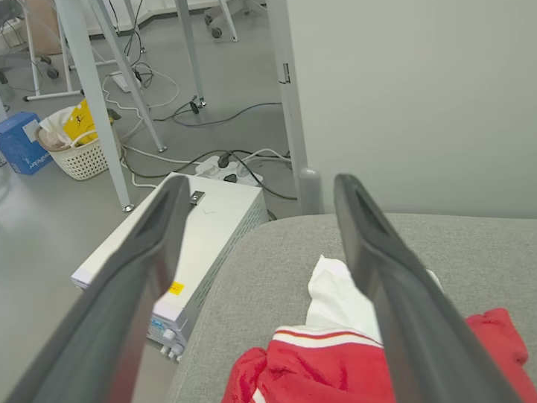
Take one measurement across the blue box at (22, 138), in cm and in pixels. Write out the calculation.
Actual size ≈ 22.1 cm
Endpoints: (9, 117), (40, 168)
Apparent size = √((40 - 9)² + (168 - 117)²) = 60 px
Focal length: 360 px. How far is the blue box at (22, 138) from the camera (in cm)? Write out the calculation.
Distance from the camera = focal length · actual size / apparent size = 360 · 22.1 / 60 = 132.6 cm
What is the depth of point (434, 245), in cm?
36.2
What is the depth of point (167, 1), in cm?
299.6
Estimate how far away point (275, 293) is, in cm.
35.9
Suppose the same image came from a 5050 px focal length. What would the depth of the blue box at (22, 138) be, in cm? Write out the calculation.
Distance from the camera = focal length · actual size / apparent size = 5050 · 22.1 / 60 = 1860.1 cm
